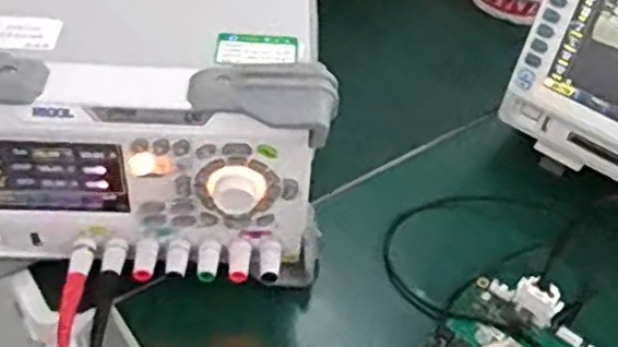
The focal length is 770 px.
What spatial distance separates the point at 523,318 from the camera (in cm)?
50.3

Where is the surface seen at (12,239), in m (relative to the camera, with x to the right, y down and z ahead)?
(-0.189, 0.041, 0.506)

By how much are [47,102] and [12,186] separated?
0.246 ft

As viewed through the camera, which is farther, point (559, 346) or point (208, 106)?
point (559, 346)

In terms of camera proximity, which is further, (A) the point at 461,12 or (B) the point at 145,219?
(A) the point at 461,12

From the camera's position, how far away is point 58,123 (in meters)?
0.43

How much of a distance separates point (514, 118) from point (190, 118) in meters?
0.28

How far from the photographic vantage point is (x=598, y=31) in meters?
0.53

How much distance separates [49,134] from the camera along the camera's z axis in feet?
1.44

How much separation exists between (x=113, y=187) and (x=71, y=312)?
7.8 centimetres

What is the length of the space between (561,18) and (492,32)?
262mm

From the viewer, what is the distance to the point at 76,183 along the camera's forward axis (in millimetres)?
467

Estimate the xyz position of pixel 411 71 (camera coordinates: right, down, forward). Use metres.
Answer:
(0.110, -0.110, 0.812)

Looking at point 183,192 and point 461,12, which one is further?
point 461,12

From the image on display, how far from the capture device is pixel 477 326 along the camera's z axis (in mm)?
500

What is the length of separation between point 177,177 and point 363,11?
1.331ft

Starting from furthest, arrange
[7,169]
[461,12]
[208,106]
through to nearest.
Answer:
[461,12]
[7,169]
[208,106]

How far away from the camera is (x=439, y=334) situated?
1.617 feet

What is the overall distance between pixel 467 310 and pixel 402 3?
39.4 centimetres

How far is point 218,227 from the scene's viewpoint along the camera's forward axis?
19.42 inches

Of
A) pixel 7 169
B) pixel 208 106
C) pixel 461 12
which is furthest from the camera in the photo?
pixel 461 12

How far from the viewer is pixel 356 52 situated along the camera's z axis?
80.0cm

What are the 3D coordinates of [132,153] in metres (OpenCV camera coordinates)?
(-0.099, -0.012, 0.441)
